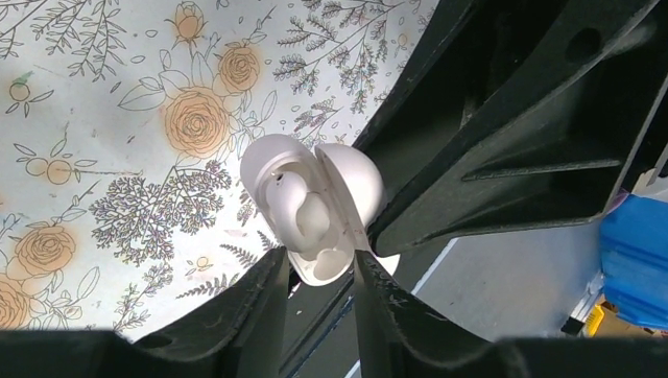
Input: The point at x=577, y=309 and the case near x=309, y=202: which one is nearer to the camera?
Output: the case near x=309, y=202
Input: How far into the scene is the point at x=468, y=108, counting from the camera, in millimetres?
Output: 166 millimetres
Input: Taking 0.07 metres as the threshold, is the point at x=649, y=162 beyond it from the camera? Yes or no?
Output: yes
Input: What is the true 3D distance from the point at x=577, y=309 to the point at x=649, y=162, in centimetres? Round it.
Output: 71 centimetres
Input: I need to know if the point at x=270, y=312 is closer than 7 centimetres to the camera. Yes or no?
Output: no
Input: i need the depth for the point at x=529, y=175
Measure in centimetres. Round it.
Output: 15 centimetres
